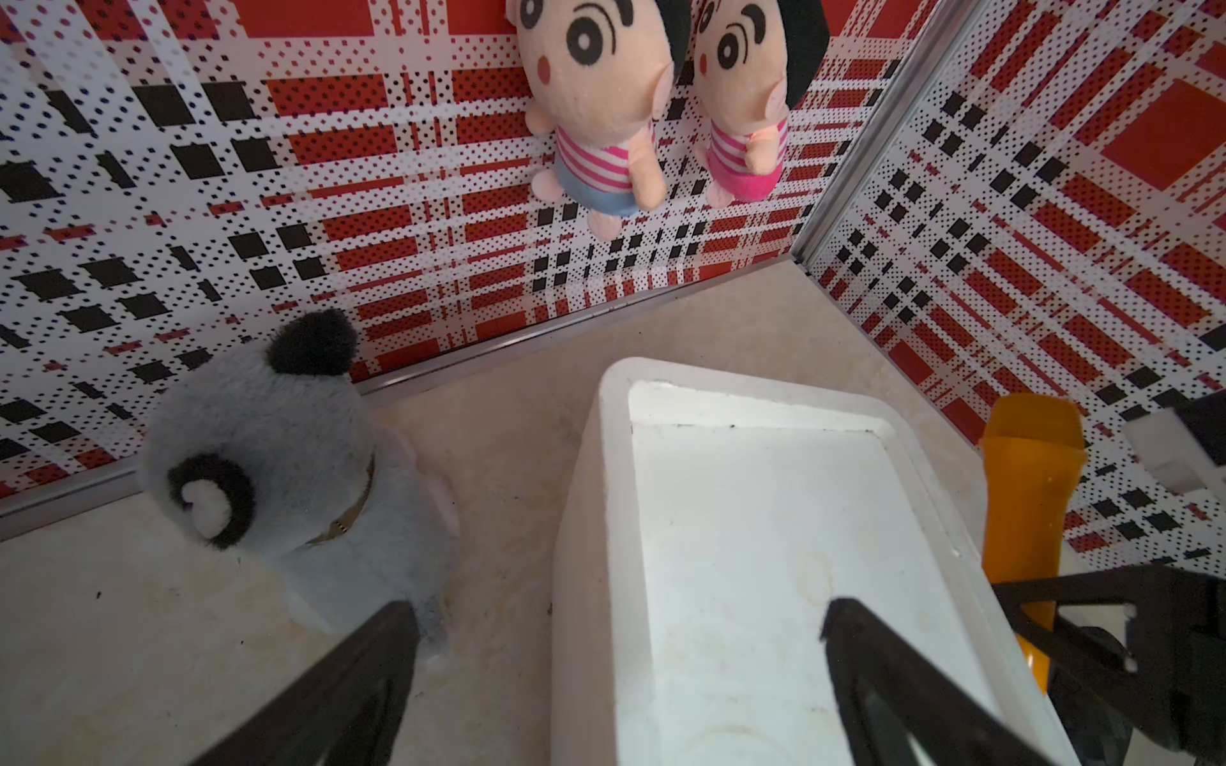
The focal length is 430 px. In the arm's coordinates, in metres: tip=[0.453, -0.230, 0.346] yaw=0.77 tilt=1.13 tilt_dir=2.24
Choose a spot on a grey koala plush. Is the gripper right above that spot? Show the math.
Grey koala plush: pixel (274, 472)
Spot straight below the gripper: (542, 699)
Error right in the picture ≈ -0.156 m
Error up in the picture ≈ 0.083 m
Picture right, in the arm's axes = (cos(yaw), sin(yaw)) = (cos(0.77), sin(0.77)) = (0.718, 0.696)
Picture up, in the arm's axes = (-sin(yaw), cos(yaw)) = (-0.696, 0.718)
Move = error right · picture right + error up · picture up = -0.156 · (0.718, 0.696) + 0.083 · (-0.696, 0.718) = (-0.170, -0.049) m
New position = tip + move = (0.453, -0.230) + (-0.170, -0.049) = (0.283, -0.279) m
Length of the move = √((-0.170)² + (-0.049)²) = 0.177 m
Lined up (within 0.02 m)? 0.177 ≥ 0.02, so no
